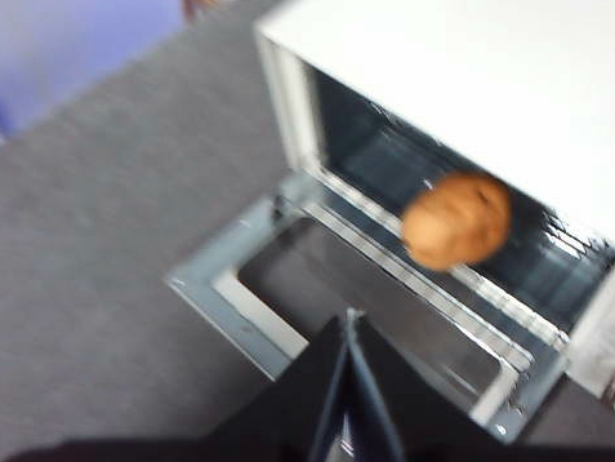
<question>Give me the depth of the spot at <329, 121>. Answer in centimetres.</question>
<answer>49.4 cm.</answer>
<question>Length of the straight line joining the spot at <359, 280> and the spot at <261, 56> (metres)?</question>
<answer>0.331 m.</answer>
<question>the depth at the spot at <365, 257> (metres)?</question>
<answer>0.514 m.</answer>
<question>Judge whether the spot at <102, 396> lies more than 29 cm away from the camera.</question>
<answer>Yes.</answer>
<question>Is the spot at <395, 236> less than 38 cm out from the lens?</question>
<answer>No.</answer>
